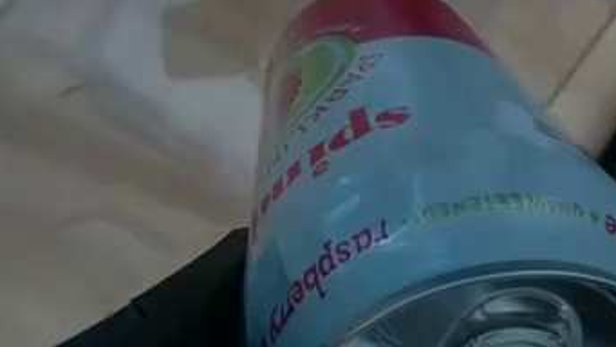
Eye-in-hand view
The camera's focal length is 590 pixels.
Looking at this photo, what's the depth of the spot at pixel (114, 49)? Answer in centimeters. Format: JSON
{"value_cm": 27.7}
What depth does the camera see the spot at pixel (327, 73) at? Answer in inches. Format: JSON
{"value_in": 4.0}
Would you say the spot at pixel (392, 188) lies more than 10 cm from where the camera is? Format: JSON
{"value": false}
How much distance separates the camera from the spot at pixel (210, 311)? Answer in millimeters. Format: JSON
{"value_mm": 76}
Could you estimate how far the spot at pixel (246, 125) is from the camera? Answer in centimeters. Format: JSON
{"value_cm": 29.2}
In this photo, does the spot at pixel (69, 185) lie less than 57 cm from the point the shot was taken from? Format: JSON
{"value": true}
